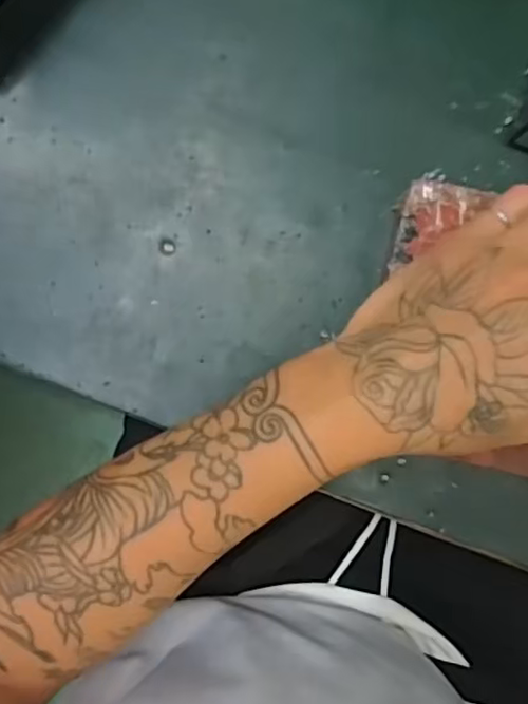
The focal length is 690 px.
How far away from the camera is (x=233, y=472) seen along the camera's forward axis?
30.4 centimetres

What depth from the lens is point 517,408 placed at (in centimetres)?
27.9

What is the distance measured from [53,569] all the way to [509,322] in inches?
9.08

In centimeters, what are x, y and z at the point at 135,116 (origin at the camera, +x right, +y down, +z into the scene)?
(-6.8, -12.5, 38.1)

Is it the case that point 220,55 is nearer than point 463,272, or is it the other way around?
point 463,272

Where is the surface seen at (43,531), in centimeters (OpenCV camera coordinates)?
(-10.5, 8.7, 32.7)

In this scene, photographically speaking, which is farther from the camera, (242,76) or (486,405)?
(242,76)

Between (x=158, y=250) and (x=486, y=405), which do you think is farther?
(x=158, y=250)

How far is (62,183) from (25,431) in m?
0.90

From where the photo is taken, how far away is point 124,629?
1.085ft

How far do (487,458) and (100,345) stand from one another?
0.22m

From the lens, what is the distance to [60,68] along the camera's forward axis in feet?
1.26

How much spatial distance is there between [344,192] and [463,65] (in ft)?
0.30

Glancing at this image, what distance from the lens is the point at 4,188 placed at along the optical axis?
38.8 centimetres

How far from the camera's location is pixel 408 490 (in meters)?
0.38

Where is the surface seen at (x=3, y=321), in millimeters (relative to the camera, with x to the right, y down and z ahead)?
(-145, -16, 389)

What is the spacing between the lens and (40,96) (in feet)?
1.26

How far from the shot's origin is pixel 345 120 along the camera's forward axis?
38.0cm

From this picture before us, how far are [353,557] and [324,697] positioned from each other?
170mm

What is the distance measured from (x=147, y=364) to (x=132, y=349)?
0.01 metres

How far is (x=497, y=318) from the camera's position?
0.903ft
